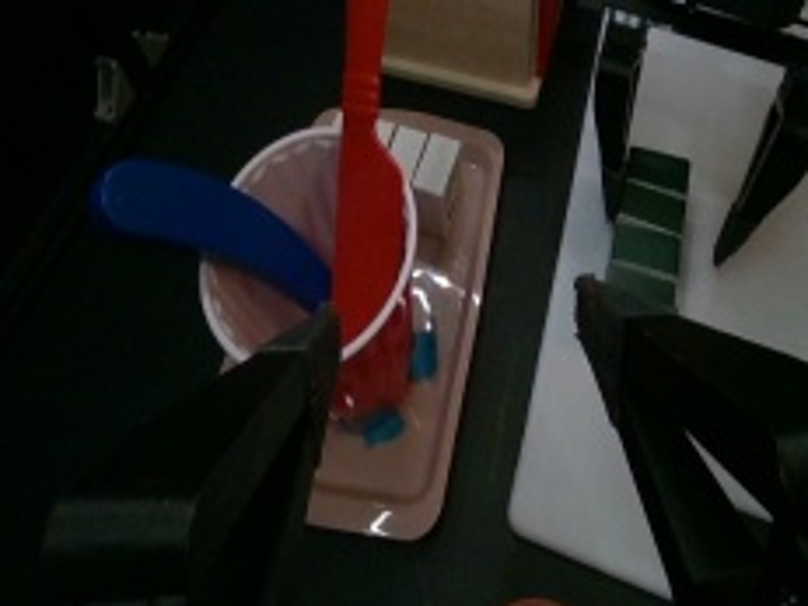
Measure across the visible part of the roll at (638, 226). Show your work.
Physical size ≈ 3.5 cm
Edge pixels: (616, 224), (679, 232)
Size in the image = √((679 - 616)² + (232 - 224)²) = 64 px
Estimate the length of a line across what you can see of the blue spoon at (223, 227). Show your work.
Physical size ≈ 11.0 cm
Edge pixels: (100, 177), (327, 269)
Size in the image = √((327 - 100)² + (269 - 177)²) = 245 px
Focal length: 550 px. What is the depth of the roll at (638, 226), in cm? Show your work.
Depth = focal length · physical size / size in the image = 550 · 3.5 / 64 = 30.1 cm
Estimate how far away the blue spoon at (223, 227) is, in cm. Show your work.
Depth = focal length · physical size / size in the image = 550 · 11.0 / 245 = 24.7 cm
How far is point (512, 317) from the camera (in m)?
0.347
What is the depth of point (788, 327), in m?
0.326
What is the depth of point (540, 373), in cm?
32.7
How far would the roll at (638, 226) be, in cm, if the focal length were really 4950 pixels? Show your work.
Depth = focal length · physical size / size in the image = 4950 · 3.5 / 64 = 270.7 cm
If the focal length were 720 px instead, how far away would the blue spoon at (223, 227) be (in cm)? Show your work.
Depth = focal length · physical size / size in the image = 720 · 11.0 / 245 = 32.3 cm
